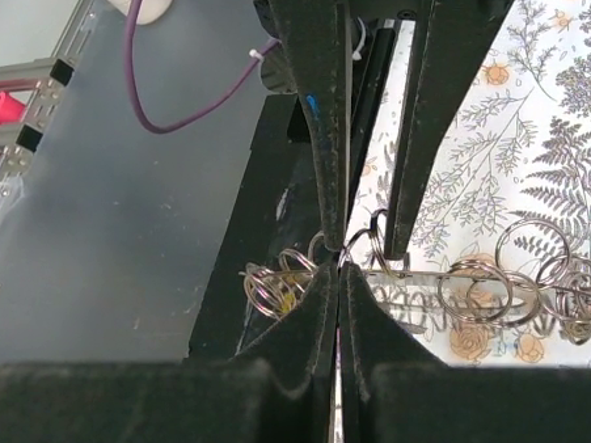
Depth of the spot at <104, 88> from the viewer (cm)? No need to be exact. 71cm
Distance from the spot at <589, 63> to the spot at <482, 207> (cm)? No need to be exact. 14cm
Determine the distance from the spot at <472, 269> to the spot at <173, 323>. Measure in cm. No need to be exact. 28cm
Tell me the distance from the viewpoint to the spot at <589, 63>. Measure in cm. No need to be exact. 37cm
